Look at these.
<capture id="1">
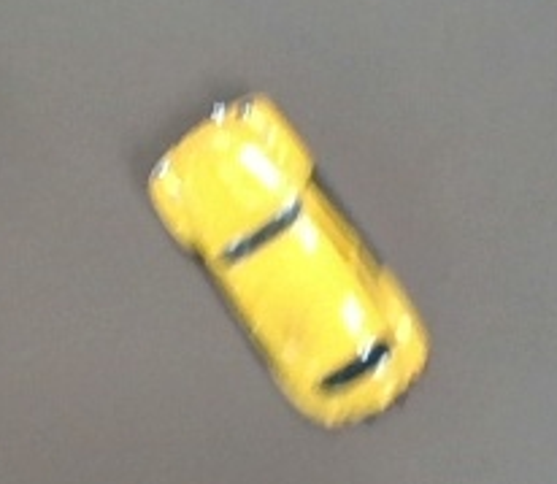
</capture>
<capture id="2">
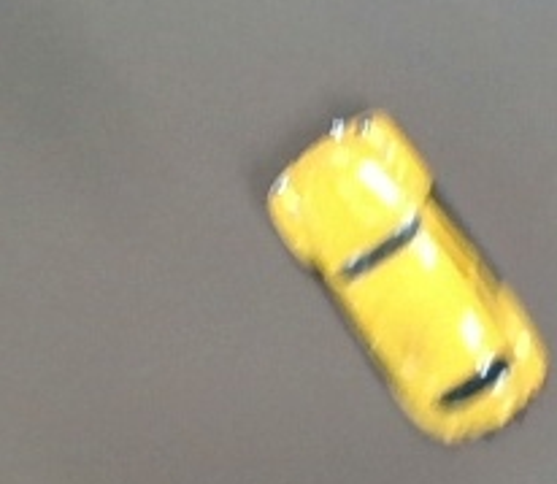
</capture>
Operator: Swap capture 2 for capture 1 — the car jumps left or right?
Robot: left
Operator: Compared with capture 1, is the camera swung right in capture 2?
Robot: no
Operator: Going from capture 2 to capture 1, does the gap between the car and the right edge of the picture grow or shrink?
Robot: grow
